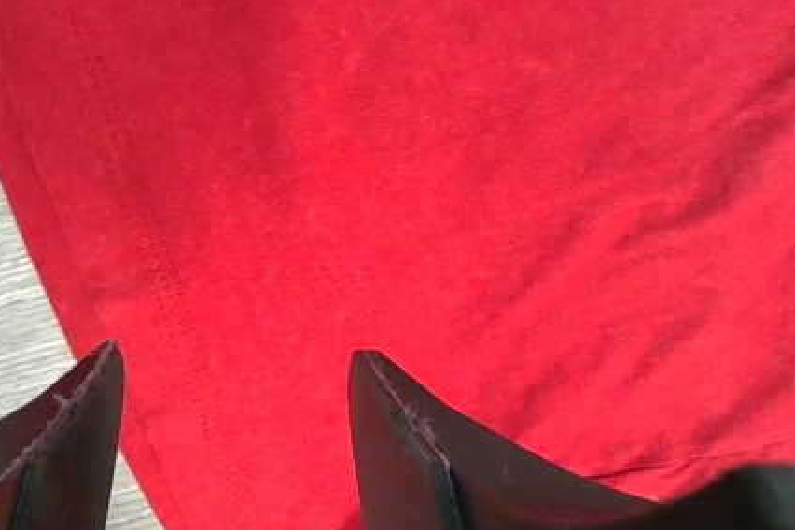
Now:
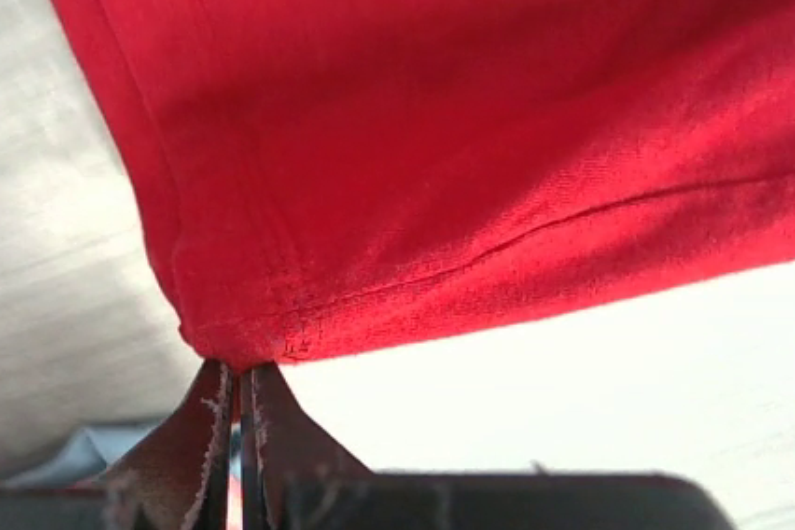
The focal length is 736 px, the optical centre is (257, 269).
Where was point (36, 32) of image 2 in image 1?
out of view
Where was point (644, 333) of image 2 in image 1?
out of view
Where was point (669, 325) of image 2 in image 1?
out of view
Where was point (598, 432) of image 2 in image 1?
out of view
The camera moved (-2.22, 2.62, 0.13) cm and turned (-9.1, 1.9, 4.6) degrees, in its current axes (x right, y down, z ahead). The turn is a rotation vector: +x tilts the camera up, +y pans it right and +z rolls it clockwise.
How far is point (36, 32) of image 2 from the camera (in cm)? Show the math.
In image 1: out of view, so can't triangulate
Depth by eye ~ 19.0 cm
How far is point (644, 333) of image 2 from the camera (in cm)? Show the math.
In image 1: out of view, so can't triangulate
Depth by eye ~ 28.3 cm
